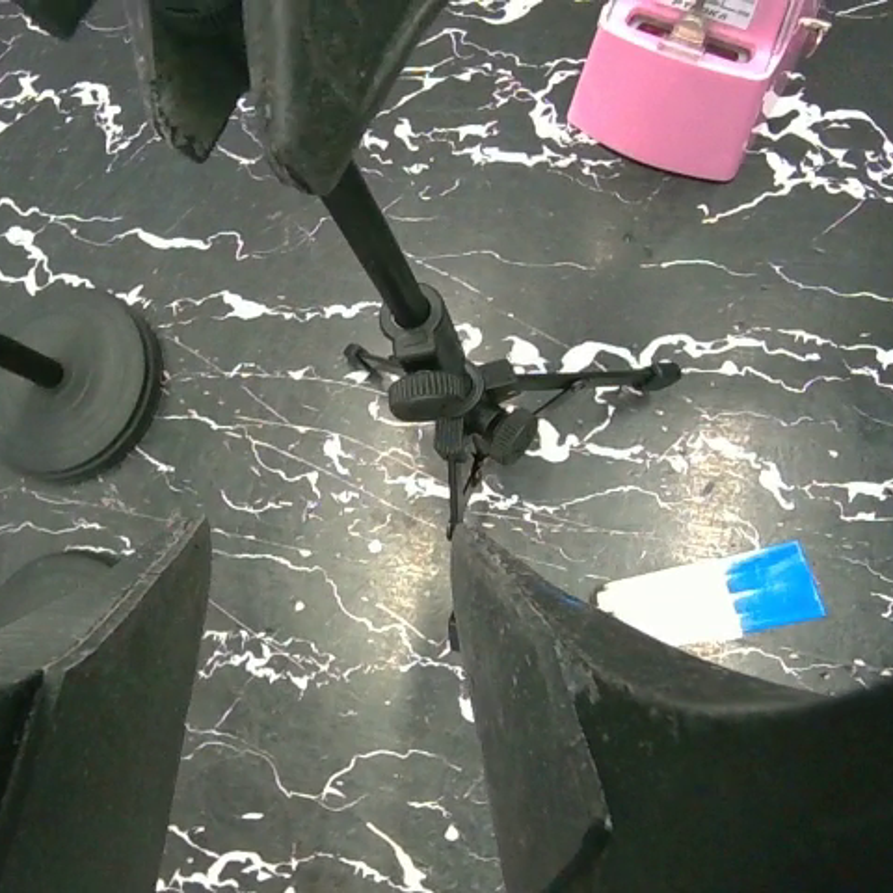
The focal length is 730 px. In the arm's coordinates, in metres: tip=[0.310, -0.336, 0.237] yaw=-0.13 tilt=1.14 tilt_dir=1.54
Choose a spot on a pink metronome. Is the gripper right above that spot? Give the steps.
Pink metronome: pixel (679, 75)
Where the gripper would land: (423, 603)
Gap right in the picture ≈ 0.129 m
Gap up in the picture ≈ 0.233 m
Picture right, in the arm's axes = (cos(yaw), sin(yaw)) = (cos(-0.13), sin(-0.13)) = (0.992, -0.130)
Picture up, in the arm's axes = (-sin(yaw), cos(yaw)) = (0.130, 0.992)
Move = gap right × picture right + gap up × picture up = 0.129 × (0.992, -0.130) + 0.233 × (0.130, 0.992) = (0.158, 0.214) m
Goal = tip + move = (0.310, -0.336) + (0.158, 0.214) = (0.468, -0.122) m
Distance to move = √(0.158² + 0.214²) = 0.266 m
Lined up (within 0.02 m)? 0.266 ≥ 0.02, so no
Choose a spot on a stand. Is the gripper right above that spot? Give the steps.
Stand: pixel (439, 389)
Where the gripper would land: (423, 603)
Gap right in the picture ≈ 0.021 m
Gap up in the picture ≈ 0.049 m
Picture right, in the arm's axes = (cos(yaw), sin(yaw)) = (cos(-0.13), sin(-0.13)) = (0.992, -0.130)
Picture up, in the arm's axes = (-sin(yaw), cos(yaw)) = (0.130, 0.992)
Move = gap right × picture right + gap up × picture up = 0.021 × (0.992, -0.130) + 0.049 × (0.130, 0.992) = (0.027, 0.046) m
Goal = tip + move = (0.310, -0.336) + (0.027, 0.046) = (0.337, -0.290) m
Distance to move = √(0.027² + 0.046²) = 0.053 m
Lined up (within 0.02 m)? 0.053 ≥ 0.02, so no
